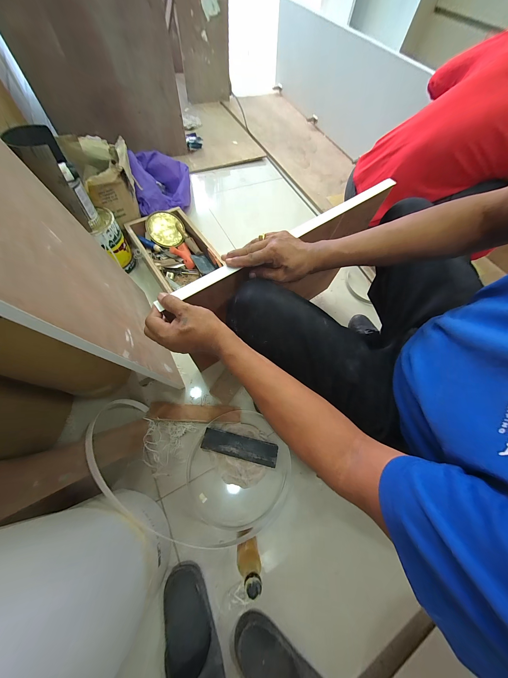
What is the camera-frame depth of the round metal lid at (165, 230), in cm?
95.1
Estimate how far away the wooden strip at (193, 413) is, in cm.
68.7
